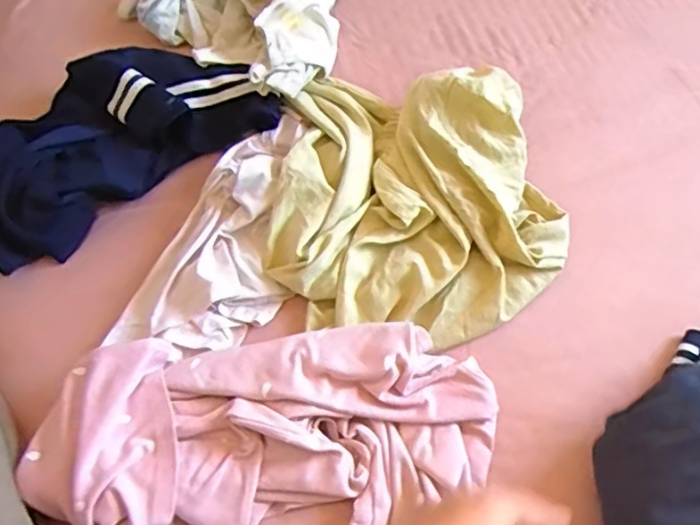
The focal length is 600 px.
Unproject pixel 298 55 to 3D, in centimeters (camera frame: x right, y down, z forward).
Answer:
(-6.1, -25.0, 72.6)

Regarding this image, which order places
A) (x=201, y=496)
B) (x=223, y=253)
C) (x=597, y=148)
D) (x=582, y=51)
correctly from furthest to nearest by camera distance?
(x=582, y=51) → (x=597, y=148) → (x=223, y=253) → (x=201, y=496)

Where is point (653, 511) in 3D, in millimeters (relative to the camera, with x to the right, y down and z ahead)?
(211, 173, 399)

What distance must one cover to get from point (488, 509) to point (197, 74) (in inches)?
23.74

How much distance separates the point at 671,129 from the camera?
0.691m

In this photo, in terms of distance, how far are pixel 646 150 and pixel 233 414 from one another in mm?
539

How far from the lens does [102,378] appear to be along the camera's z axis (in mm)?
537

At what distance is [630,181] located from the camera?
0.646 m

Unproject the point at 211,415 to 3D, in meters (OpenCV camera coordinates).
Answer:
(-0.119, 0.133, 0.531)

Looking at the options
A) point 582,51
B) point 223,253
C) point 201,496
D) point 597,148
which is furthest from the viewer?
point 582,51

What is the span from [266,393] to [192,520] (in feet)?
0.374

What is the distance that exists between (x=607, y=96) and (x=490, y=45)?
0.172 m

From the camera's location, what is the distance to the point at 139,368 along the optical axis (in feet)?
1.796

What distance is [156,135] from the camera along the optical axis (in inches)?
27.31

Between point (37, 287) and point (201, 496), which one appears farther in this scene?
point (37, 287)

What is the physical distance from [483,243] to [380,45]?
37.3cm

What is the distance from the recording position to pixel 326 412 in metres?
0.521

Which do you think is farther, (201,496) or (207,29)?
(207,29)

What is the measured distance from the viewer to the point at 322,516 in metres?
0.510

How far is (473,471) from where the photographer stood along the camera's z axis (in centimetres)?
51.6

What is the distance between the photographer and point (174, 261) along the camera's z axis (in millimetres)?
623

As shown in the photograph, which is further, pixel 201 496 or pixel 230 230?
pixel 230 230

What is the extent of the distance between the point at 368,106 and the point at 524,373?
1.200 feet
